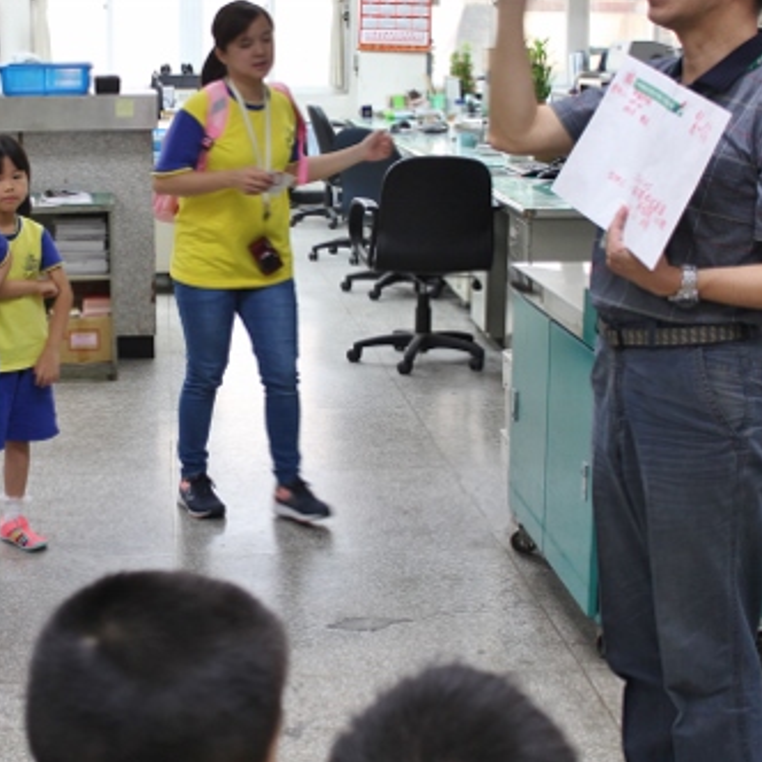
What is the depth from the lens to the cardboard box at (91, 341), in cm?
610.2
